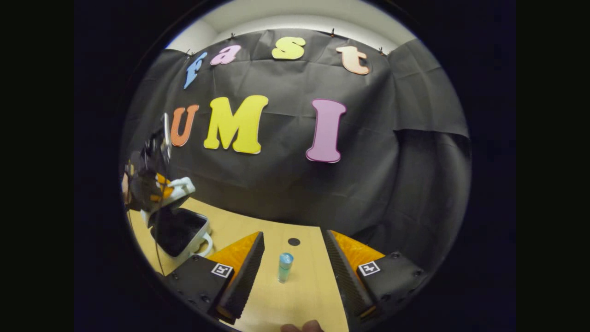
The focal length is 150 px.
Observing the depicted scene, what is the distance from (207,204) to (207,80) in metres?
0.849

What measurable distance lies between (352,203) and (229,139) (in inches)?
29.09

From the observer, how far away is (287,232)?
27.54 inches

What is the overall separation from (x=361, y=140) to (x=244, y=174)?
61.0cm

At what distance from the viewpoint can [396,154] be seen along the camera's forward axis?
67.7 cm

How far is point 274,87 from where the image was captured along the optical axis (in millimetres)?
618

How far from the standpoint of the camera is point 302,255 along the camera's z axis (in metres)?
0.544

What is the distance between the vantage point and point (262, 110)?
2.145 ft

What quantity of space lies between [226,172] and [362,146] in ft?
2.333

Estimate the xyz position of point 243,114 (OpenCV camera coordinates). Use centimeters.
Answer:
(-24.6, -36.9, 66.2)

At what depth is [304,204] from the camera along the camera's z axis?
0.761 metres

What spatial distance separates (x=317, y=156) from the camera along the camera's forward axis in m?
0.685

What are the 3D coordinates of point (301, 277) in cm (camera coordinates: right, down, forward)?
(3.1, 38.3, 42.2)

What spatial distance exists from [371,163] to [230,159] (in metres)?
0.722

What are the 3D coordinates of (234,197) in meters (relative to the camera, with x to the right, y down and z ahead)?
(-0.319, 0.108, 0.782)

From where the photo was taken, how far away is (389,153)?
2.244ft

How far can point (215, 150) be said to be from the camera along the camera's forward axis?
720mm

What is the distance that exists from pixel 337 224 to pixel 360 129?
58.3 centimetres
